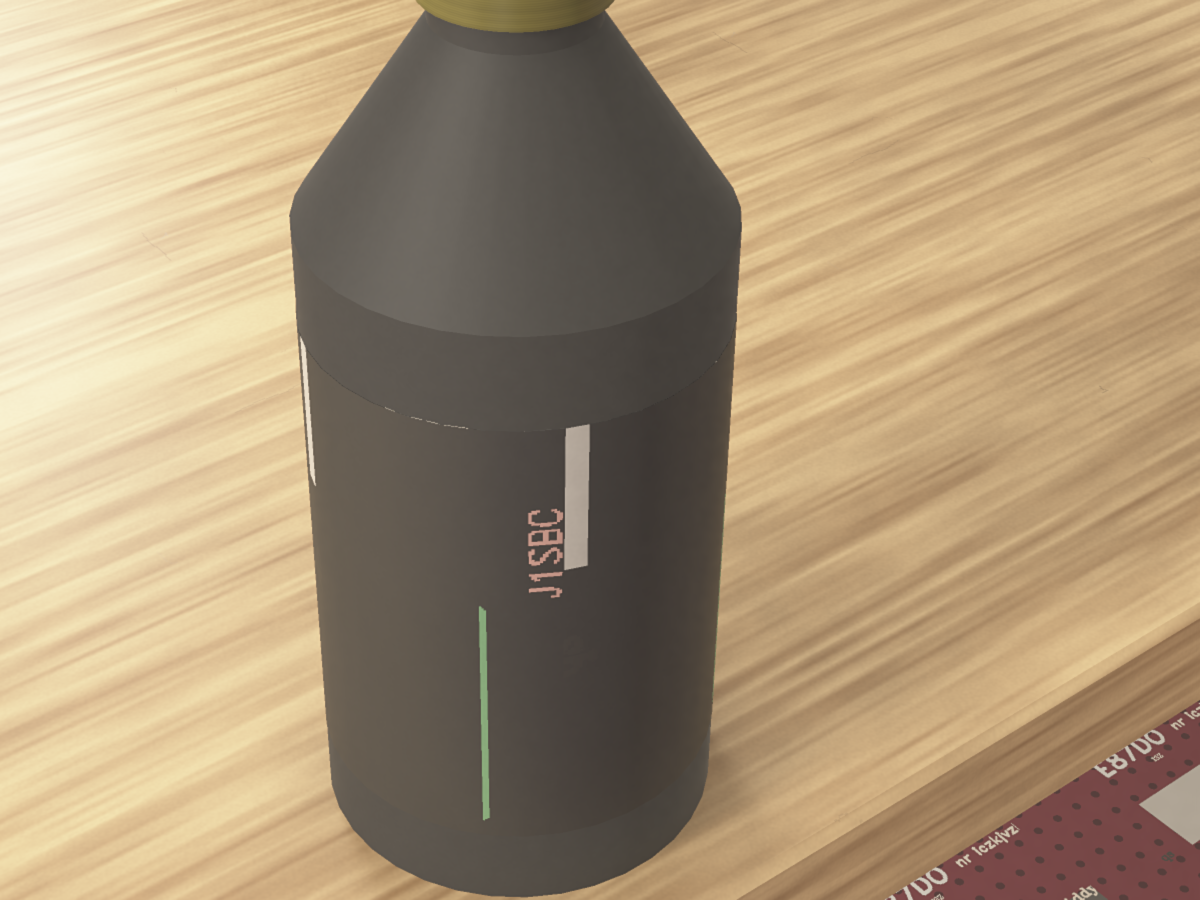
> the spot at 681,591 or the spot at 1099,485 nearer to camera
the spot at 681,591
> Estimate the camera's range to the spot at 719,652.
44.4 centimetres
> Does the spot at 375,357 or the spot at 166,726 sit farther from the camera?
the spot at 166,726
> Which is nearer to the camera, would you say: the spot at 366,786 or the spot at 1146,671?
the spot at 366,786
